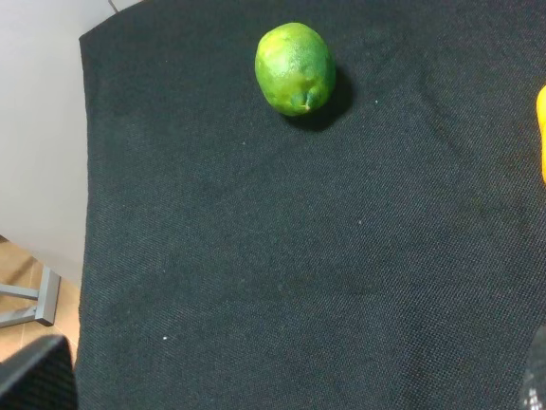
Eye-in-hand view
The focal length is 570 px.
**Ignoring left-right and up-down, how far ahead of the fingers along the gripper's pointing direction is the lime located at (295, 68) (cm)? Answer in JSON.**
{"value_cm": 34.6}

